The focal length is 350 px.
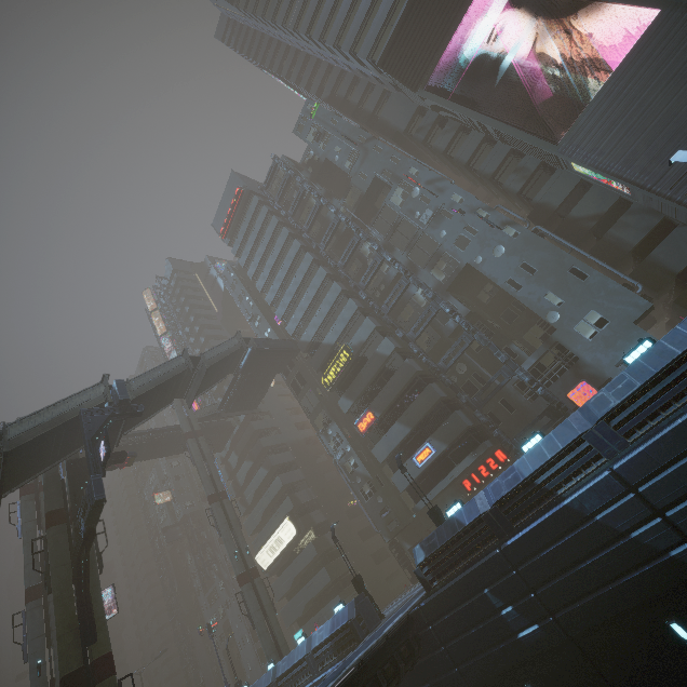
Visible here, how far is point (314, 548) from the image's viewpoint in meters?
40.1

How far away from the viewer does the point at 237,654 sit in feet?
191

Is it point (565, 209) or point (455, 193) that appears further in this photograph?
point (455, 193)

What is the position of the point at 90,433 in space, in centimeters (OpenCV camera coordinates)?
(-1539, 548, 2105)

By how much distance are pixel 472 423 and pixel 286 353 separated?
22.0 m

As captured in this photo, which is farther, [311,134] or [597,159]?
[311,134]

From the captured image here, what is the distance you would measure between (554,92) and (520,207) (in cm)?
1776

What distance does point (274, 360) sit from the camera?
41.0 m

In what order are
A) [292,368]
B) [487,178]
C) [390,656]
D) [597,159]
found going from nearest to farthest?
[390,656], [597,159], [487,178], [292,368]

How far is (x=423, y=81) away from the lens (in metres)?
31.6

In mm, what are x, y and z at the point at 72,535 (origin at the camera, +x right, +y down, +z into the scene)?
(-16745, 11862, 21444)

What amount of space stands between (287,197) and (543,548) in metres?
48.1

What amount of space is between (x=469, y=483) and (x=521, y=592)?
14473 mm

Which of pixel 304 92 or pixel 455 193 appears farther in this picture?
pixel 304 92

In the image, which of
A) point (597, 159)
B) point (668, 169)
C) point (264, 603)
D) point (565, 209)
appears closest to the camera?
point (668, 169)

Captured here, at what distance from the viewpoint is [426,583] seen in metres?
18.2

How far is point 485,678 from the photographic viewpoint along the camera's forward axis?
15.6 meters

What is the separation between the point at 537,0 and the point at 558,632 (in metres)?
41.1

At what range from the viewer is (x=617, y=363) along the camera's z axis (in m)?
22.9

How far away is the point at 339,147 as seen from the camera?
4084 cm

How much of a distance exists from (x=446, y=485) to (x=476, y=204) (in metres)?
23.4

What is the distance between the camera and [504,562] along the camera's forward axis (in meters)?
15.2

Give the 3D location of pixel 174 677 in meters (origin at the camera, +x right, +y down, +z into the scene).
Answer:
(-35.34, 69.87, 72.37)
